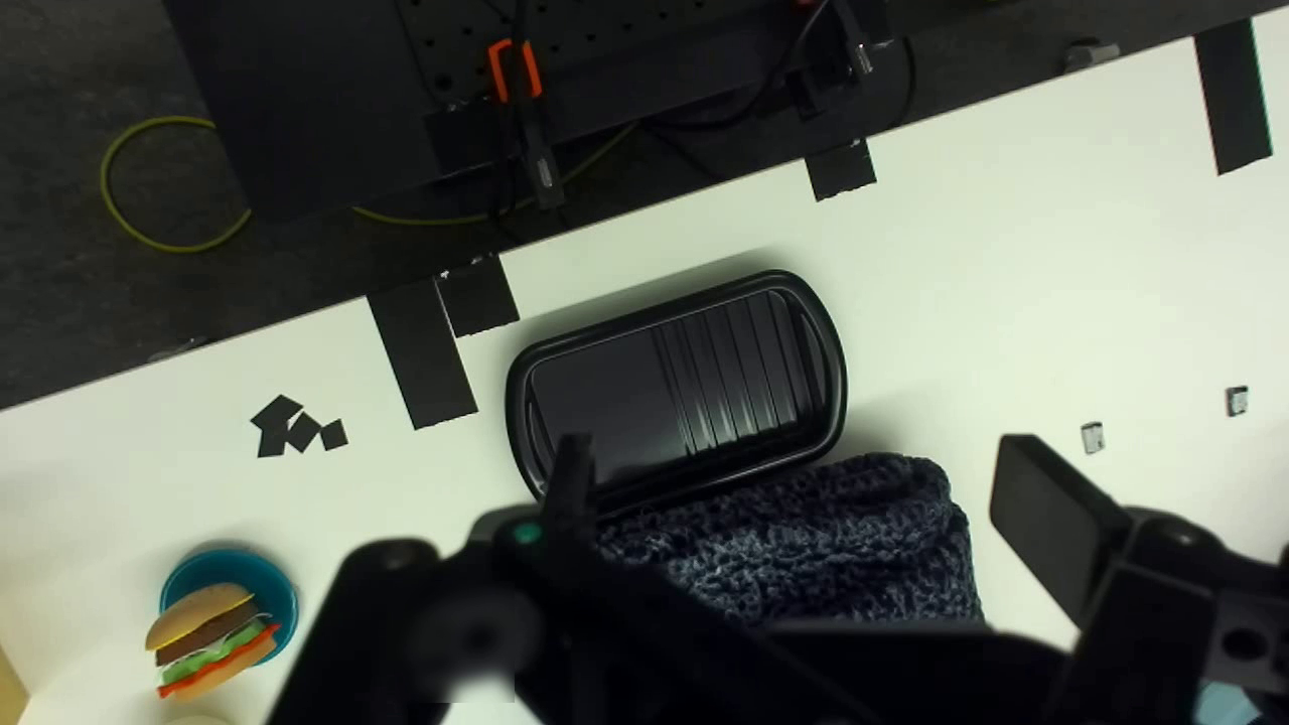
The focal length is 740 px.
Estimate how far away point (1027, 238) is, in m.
0.584
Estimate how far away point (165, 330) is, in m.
1.321
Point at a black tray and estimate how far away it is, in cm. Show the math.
Position in the image: (700, 384)
Endpoints: (514, 451), (841, 349)
Apparent size = sqrt((841 - 514)**2 + (451 - 349)**2) = 343 px
Real size ~ 26.3 cm
Distance from the camera = focal length * real size / apparent size = 740 * 26.3 / 343 = 56.7 cm
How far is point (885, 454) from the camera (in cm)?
56.9
